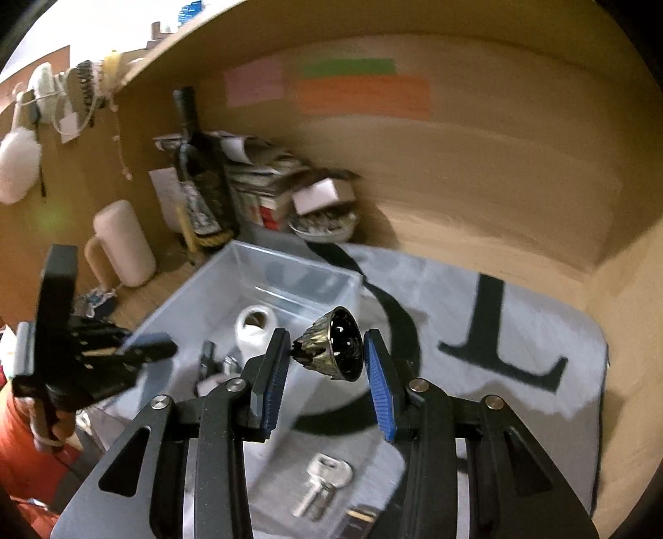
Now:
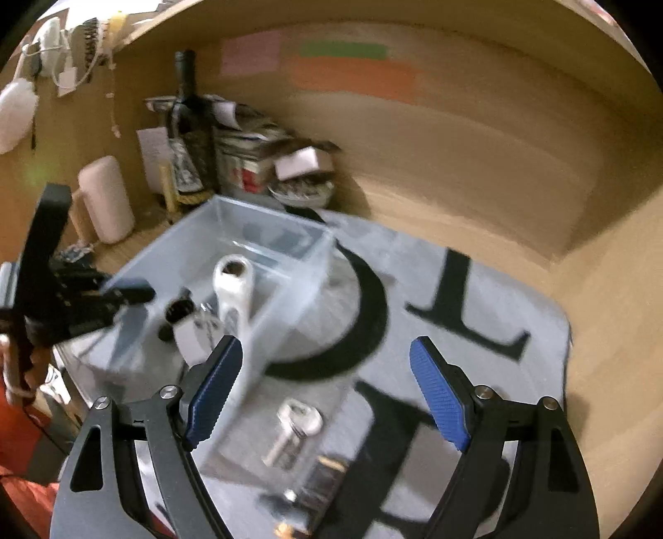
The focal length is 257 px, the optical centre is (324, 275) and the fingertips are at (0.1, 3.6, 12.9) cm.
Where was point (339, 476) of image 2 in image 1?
[368, 526]
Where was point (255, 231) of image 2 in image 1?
[278, 274]
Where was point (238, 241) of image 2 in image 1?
[261, 287]
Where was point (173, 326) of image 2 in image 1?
[197, 382]
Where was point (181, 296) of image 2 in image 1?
[204, 349]
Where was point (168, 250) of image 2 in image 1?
[189, 300]
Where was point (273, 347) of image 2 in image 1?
[302, 400]
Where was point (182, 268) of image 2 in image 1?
[207, 314]
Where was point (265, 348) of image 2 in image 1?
[294, 401]
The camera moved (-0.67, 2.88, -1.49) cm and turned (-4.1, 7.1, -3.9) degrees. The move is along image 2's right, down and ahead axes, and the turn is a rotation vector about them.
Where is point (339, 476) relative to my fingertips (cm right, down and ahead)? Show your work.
Same point in image 1: (368, 526)
Lens distortion: too large to triangulate
Estimated depth ~ 14.8 cm
Right of the camera ~ 1.1 cm
Down from the camera ~ 14.9 cm
Offset = (right, down, depth) - fingertips = (1.1, 14.9, 14.8) - (0.1, 3.6, 12.9) = (1.0, 11.3, 1.9) cm
Between the fingers? no
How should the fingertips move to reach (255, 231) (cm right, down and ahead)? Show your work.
Same point in image 1: (278, 274)
Lens distortion: too large to triangulate
Estimated depth ~ 29.6 cm
Right of the camera ~ -8.2 cm
Down from the camera ~ -5.3 cm
Offset = (right, down, depth) - fingertips = (-8.2, -5.3, 29.6) - (0.1, 3.6, 12.9) = (-8.3, -8.9, 16.7) cm
Between the fingers? no
